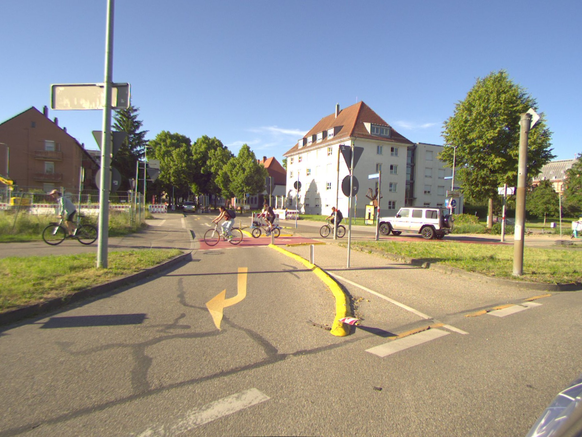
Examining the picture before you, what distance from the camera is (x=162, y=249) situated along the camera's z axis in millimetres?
12527

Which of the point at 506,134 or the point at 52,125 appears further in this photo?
the point at 52,125

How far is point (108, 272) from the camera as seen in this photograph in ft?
24.1

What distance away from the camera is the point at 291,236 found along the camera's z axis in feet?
63.0

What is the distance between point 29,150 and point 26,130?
2.49m

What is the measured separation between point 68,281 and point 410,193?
57.4 meters

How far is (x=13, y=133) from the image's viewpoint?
150 ft

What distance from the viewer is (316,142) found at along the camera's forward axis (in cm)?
6257

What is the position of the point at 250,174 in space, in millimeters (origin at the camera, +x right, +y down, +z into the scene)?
(-6517, -6765, 57699)

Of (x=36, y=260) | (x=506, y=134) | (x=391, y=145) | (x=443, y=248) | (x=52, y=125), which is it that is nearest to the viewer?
(x=36, y=260)

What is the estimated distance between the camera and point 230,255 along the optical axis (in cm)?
1184

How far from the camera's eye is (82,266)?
26.3ft

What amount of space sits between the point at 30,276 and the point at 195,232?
13581mm

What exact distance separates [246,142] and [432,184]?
3141 cm

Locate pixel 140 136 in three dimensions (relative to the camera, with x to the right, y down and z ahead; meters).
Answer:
(-25.66, -13.48, 60.67)

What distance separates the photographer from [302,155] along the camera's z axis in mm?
67984

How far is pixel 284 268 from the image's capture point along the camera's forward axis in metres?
9.40

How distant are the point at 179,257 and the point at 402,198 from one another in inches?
2028

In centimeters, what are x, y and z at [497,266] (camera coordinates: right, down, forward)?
(528, 118, 943)

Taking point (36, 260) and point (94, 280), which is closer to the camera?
point (94, 280)

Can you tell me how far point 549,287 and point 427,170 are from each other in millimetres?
55119

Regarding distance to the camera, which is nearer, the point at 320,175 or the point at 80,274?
the point at 80,274

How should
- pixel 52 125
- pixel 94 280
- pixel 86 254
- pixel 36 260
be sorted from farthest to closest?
1. pixel 52 125
2. pixel 86 254
3. pixel 36 260
4. pixel 94 280
